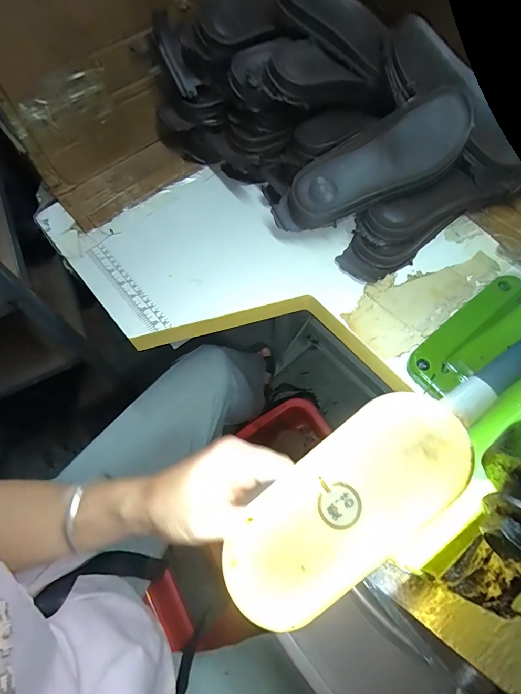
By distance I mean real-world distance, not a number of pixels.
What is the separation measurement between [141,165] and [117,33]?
156mm

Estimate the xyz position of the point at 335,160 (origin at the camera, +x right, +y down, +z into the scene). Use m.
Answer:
(0.095, -0.235, 0.462)

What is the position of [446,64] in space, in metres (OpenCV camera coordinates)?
(0.233, -0.356, 0.459)

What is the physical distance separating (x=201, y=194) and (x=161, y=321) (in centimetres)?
19.9

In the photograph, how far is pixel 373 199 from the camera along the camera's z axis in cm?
45.0

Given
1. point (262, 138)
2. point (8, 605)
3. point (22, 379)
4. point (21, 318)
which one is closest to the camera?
point (8, 605)

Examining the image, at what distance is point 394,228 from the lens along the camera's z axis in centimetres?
45.8

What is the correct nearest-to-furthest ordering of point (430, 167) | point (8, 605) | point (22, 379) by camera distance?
point (8, 605) → point (430, 167) → point (22, 379)

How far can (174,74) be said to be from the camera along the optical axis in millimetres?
509

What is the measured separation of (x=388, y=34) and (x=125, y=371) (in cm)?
87.8

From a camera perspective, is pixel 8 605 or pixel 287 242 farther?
pixel 287 242

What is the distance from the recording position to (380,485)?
10.1cm

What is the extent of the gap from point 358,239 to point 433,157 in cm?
12.7

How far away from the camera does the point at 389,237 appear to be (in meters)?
0.460

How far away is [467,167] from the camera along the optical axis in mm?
469

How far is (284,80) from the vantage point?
0.464 meters

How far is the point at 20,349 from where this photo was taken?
2.241ft

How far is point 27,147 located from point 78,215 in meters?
0.094

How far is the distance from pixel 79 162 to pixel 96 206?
7.1 cm

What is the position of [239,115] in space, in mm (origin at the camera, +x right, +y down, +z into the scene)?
(-27, -298, 470)

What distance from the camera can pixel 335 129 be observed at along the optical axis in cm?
51.2

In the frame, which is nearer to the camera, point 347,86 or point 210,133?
point 347,86

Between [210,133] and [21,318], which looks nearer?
[210,133]
